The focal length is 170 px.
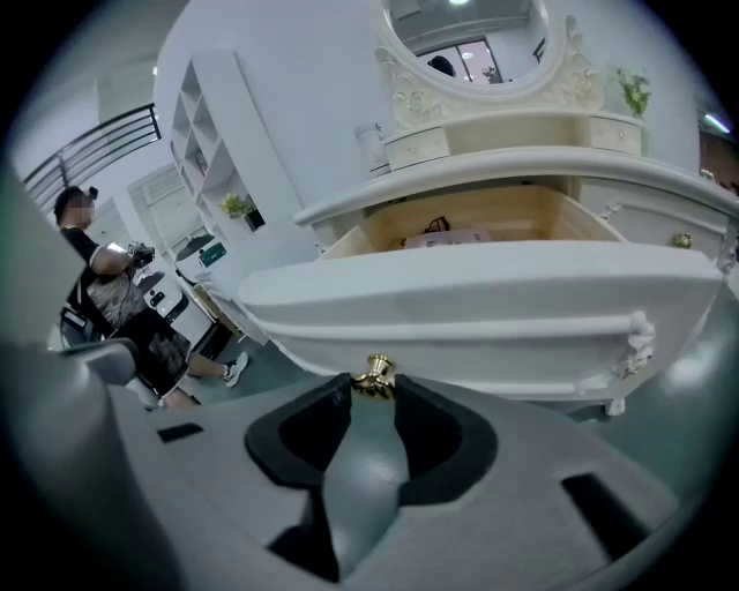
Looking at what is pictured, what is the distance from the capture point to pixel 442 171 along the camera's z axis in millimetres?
172

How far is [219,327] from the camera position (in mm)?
1448

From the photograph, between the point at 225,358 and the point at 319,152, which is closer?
the point at 319,152

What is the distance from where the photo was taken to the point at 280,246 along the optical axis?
804 millimetres

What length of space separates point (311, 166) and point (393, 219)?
651 millimetres

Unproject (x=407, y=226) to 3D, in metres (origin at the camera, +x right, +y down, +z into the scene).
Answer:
(0.075, -0.134, 0.348)

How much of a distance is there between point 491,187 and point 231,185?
5.176ft

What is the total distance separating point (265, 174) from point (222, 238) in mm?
886

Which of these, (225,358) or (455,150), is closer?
(455,150)

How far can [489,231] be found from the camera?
10.56 inches

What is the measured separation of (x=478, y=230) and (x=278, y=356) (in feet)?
4.603

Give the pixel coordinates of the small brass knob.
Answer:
(374, 373)

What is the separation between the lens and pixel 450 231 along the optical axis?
29.6 centimetres

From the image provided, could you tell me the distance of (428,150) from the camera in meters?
0.366

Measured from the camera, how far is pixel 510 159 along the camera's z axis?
13.1cm

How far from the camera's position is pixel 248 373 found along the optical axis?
3.717 ft

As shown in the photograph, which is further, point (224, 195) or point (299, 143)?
point (224, 195)

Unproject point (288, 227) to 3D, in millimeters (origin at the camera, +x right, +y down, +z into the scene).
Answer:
(-440, -330, 834)
